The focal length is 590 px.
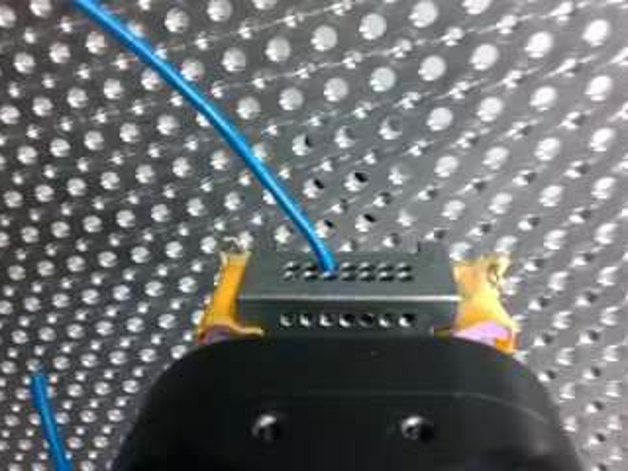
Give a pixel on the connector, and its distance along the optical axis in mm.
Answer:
(348, 289), 109 mm

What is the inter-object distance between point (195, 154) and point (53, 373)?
6.90 inches

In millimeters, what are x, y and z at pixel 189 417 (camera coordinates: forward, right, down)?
(76, -16, 23)

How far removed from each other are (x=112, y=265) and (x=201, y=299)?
50 millimetres

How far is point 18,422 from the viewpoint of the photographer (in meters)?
0.384

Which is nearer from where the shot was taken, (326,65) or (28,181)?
(326,65)

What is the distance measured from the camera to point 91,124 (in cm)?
28.2

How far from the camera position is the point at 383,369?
8.2cm

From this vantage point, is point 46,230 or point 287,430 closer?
point 287,430

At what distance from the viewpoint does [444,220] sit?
257 millimetres

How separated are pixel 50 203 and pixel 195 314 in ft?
0.299

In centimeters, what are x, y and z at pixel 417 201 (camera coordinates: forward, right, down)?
(25.6, 4.5, -1.5)

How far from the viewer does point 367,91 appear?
24.3 cm

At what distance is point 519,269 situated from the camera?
0.254 meters

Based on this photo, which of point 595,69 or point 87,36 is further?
point 87,36

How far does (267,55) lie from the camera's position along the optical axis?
248mm

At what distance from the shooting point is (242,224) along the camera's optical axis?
28.2 cm

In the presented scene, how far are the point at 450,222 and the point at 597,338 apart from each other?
8.4cm
